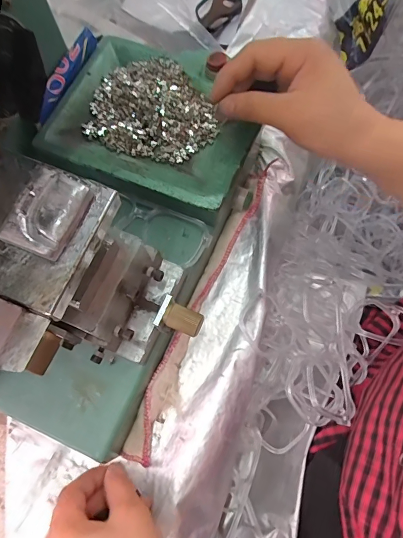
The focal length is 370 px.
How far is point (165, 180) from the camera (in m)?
0.353
